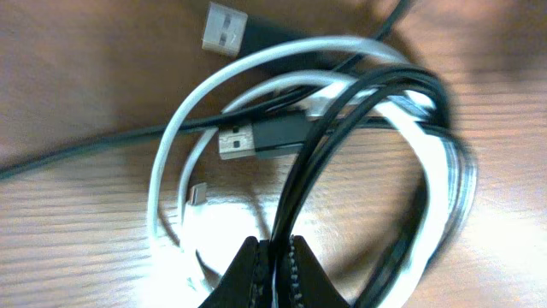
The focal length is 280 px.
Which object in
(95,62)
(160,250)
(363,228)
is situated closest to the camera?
(95,62)

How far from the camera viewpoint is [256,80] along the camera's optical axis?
4.09 inches

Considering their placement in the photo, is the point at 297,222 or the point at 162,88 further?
the point at 297,222

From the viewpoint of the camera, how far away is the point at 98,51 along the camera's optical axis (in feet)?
0.296

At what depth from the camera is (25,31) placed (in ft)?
0.277

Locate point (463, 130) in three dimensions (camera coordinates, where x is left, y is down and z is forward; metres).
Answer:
(-0.091, -0.012, 0.133)

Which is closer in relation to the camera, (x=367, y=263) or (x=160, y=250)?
(x=160, y=250)

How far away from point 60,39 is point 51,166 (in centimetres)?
4.3

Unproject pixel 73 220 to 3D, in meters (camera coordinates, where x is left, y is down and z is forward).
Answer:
(0.075, 0.024, 0.102)

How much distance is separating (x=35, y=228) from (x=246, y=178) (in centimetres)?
7.8

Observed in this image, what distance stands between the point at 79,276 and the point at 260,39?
0.115m

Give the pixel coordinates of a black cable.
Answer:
(291, 182)

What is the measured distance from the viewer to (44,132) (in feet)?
0.304

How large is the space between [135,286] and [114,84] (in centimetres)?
8.1

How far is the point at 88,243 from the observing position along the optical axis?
105 millimetres

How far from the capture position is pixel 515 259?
0.167 m

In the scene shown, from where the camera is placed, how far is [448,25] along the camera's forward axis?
117mm

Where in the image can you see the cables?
(273, 135)

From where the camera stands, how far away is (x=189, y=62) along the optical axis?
0.097 m
